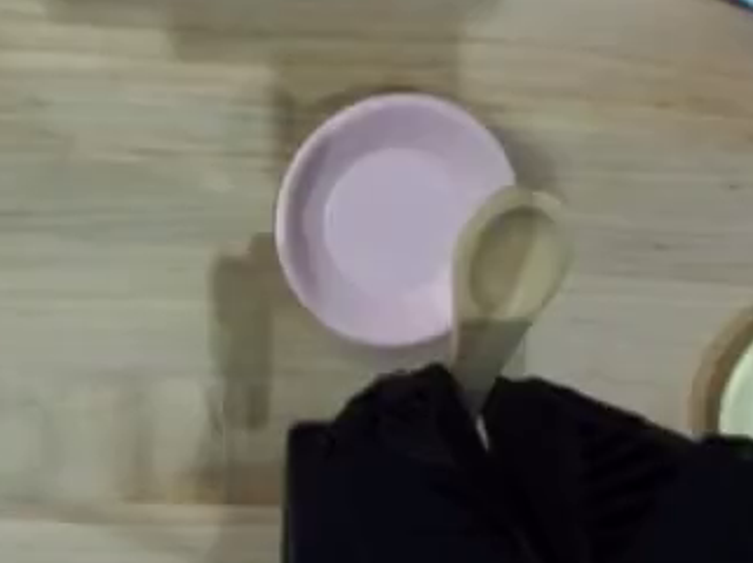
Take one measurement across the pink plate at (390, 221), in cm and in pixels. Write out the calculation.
True span ≈ 7.9 cm
Edge pixels: (331, 329), (442, 99)
Span in the image = √((442 - 331)² + (329 - 99)²) = 255 px
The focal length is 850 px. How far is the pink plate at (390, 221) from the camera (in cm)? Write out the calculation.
Depth = focal length × true span / span in the image = 850 × 7.9 / 255 = 26.3 cm
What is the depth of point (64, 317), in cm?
27.8
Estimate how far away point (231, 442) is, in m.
0.296
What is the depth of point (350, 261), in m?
0.280
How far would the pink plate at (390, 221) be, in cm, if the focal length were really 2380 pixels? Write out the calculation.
Depth = focal length × true span / span in the image = 2380 × 7.9 / 255 = 73.7 cm
